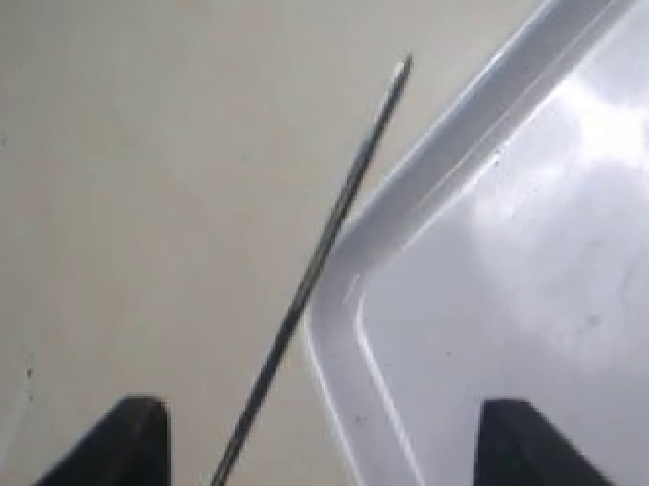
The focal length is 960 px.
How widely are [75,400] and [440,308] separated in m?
0.25

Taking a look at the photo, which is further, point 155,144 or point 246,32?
point 155,144

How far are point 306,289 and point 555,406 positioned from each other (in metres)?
0.10

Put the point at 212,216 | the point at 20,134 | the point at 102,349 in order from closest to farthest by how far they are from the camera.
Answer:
the point at 212,216 < the point at 102,349 < the point at 20,134

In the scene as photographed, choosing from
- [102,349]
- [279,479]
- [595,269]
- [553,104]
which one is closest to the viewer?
[595,269]

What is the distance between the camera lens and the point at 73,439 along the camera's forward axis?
46.6 centimetres

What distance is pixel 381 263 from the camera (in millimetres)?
315

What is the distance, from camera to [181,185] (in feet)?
1.43

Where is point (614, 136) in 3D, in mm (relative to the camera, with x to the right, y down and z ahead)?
(76, -28, 254)

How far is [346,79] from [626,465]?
178 millimetres

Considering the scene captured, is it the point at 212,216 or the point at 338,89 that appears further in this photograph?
the point at 212,216

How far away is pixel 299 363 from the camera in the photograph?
1.120 feet

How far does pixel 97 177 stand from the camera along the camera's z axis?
0.51m

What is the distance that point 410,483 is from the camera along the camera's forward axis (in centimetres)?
28.6

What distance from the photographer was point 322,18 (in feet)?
1.23

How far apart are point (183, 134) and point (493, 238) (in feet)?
0.68

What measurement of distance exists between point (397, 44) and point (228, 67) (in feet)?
0.37

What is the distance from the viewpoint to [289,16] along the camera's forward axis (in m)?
0.39

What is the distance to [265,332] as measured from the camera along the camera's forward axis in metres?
0.36

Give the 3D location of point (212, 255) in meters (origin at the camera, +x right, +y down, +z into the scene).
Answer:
(-0.047, 0.005, 0.403)

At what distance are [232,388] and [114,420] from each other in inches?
10.47

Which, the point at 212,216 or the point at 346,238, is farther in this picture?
the point at 212,216

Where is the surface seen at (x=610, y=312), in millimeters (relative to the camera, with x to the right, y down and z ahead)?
(72, 17, 244)
